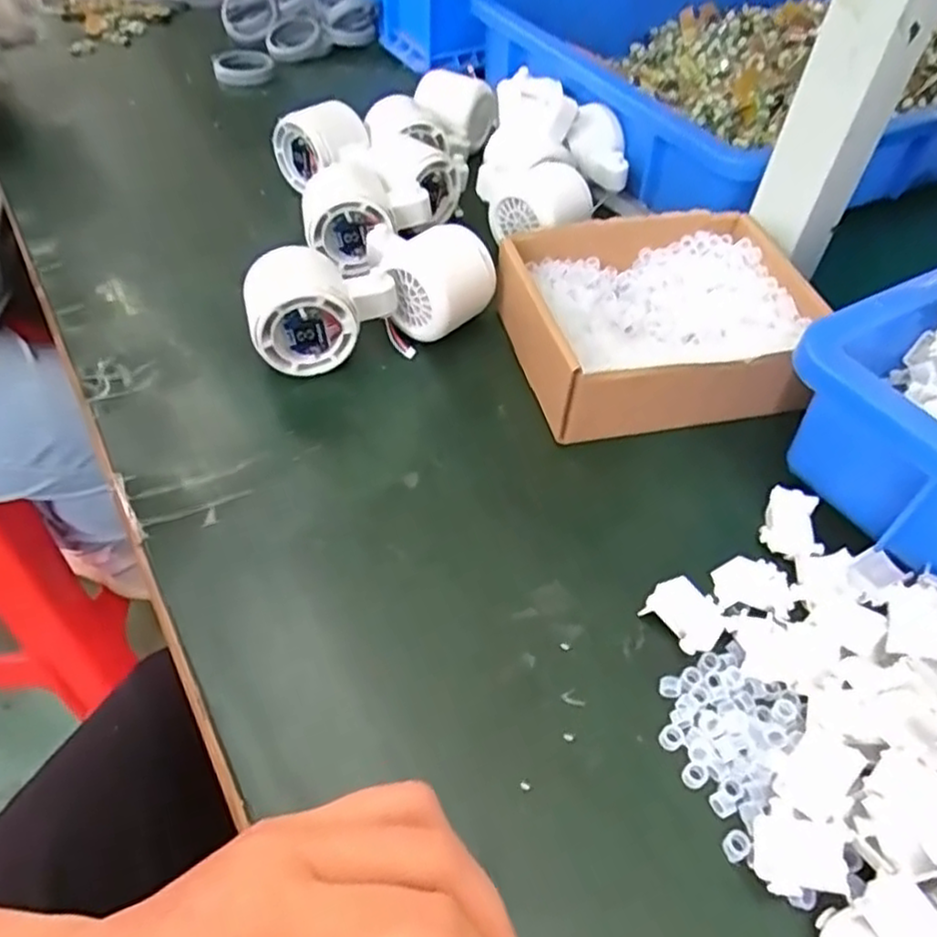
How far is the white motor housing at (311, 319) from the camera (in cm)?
41.9
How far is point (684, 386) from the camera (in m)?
0.414
